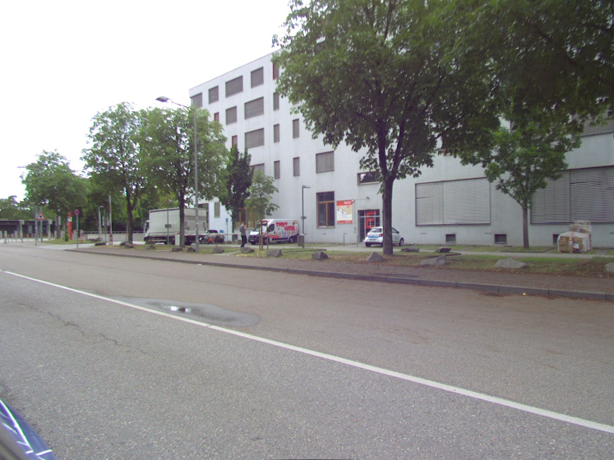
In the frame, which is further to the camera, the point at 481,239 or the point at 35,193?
the point at 35,193

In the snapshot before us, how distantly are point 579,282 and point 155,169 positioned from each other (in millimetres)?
22996

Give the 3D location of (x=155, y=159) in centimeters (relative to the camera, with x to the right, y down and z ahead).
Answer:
(-992, -450, 2535)

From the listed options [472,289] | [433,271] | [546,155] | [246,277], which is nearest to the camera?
[472,289]

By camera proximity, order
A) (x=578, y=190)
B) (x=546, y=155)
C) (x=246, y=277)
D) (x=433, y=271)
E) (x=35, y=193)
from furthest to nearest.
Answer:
1. (x=35, y=193)
2. (x=578, y=190)
3. (x=546, y=155)
4. (x=246, y=277)
5. (x=433, y=271)

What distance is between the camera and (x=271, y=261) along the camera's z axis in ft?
54.3

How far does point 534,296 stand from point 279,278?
6976mm

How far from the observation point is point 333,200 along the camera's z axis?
1598 inches

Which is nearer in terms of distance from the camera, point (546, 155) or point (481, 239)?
point (546, 155)

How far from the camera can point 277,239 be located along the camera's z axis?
3733 centimetres

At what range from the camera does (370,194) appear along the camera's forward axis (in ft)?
112

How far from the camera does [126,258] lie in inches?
866

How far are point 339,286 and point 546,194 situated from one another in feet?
70.5

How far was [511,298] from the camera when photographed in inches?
308

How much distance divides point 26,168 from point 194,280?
1903 inches

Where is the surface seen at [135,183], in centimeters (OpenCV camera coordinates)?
(-1474, -389, 3328)

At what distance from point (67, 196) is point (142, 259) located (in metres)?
26.7

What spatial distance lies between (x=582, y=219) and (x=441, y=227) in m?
9.14

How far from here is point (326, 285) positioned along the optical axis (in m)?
10.4

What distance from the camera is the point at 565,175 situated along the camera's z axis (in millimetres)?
24314

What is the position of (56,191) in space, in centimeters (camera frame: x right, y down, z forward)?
(-2620, -391, 4079)

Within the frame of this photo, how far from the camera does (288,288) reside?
32.6 feet

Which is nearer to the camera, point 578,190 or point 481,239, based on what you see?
point 578,190
